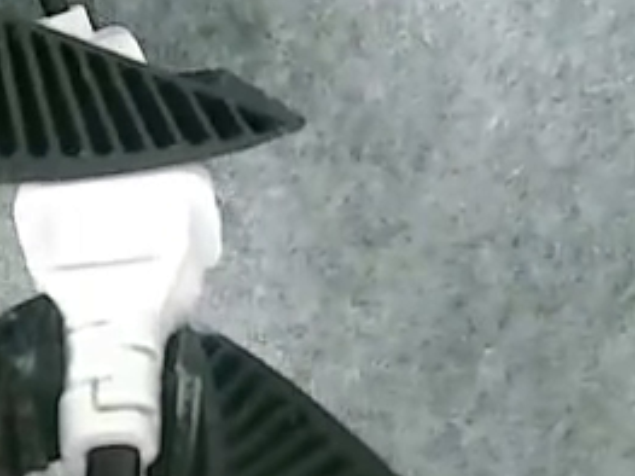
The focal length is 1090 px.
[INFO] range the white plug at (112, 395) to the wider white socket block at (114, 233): 0.022 m.
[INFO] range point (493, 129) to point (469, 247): 0.032 m.
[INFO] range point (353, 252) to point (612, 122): 0.079 m.
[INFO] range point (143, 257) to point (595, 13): 0.202 m.
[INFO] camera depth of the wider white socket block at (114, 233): 0.135 m.
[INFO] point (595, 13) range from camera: 0.302 m.
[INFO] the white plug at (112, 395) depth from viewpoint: 0.123 m.
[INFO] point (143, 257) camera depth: 0.134 m.
